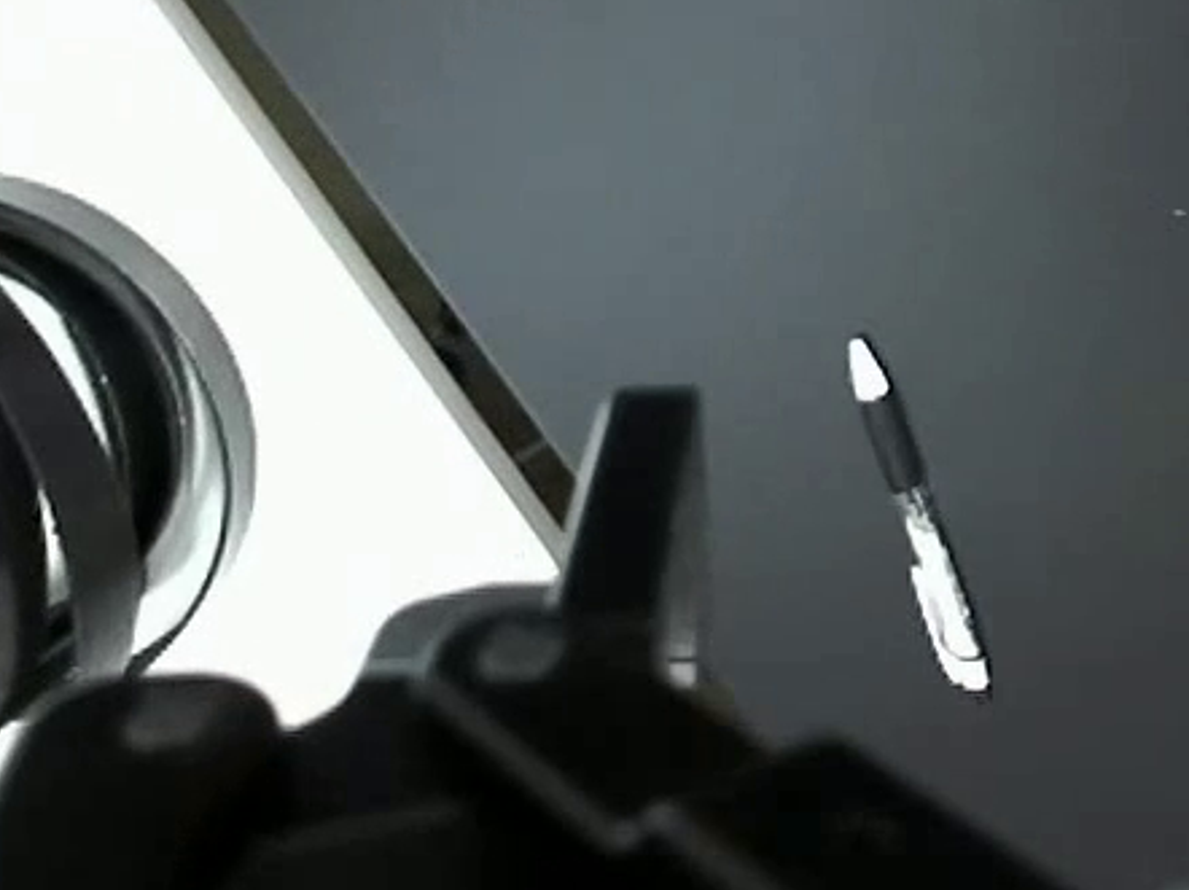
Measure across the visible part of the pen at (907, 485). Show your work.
True size ≈ 13.4 cm
Edge pixels: (861, 336), (972, 695)
Apparent size = √((972 − 861)² + (695 − 336)²) = 376 px
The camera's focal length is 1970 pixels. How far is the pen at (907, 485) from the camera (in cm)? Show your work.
Depth = focal length × true size ÷ apparent size = 1970 × 13.4 ÷ 376 = 70.2 cm
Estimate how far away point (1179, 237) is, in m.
0.63
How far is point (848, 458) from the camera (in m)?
0.66
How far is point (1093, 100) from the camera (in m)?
0.62
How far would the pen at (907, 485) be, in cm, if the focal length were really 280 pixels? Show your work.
Depth = focal length × true size ÷ apparent size = 280 × 13.4 ÷ 376 = 10.0 cm
